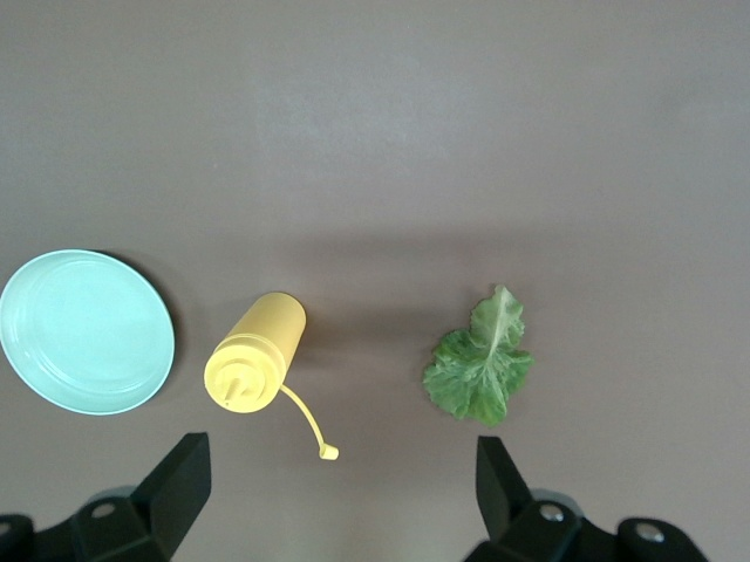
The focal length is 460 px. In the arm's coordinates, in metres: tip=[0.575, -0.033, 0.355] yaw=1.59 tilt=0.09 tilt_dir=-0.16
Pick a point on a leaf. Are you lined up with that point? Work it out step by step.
Leaf: at (477, 369)
Spot straight below the gripper: (370, 269)
Error right in the image ≈ 0.123 m
Error up in the image ≈ -0.115 m
Image right, in the arm's axes = (cos(yaw), sin(yaw)) = (cos(1.59), sin(1.59)) = (-0.019, 1.000)
Image up, in the arm's axes = (-sin(yaw), cos(yaw)) = (-1.000, -0.019)
Move = error right × image right + error up × image up = 0.123 × (-0.019, 1.000) + (-0.115) × (-1.000, -0.019) = (0.113, 0.125) m
Goal = tip + move = (0.575, -0.033) + (0.113, 0.125) = (0.688, 0.092) m
Distance to move = √(0.113² + 0.125²) = 0.169 m
Lined up (within 0.02 m)? 0.169 ≥ 0.02, so no
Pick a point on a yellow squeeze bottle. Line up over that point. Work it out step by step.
Yellow squeeze bottle: at (249, 365)
Spot straight below the gripper: (370, 269)
Error right in the image ≈ -0.093 m
Error up in the image ≈ -0.045 m
Image right, in the arm's axes = (cos(yaw), sin(yaw)) = (cos(1.59), sin(1.59)) = (-0.019, 1.000)
Image up, in the arm's axes = (-sin(yaw), cos(yaw)) = (-1.000, -0.019)
Move = error right × image right + error up × image up = -0.093 × (-0.019, 1.000) + (-0.045) × (-1.000, -0.019) = (0.047, -0.092) m
Goal = tip + move = (0.575, -0.033) + (0.047, -0.092) = (0.622, -0.125) m
Distance to move = √(0.047² + (-0.092)²) = 0.103 m
Lined up to begin with (within 0.02 m)? 0.103 ≥ 0.02, so no
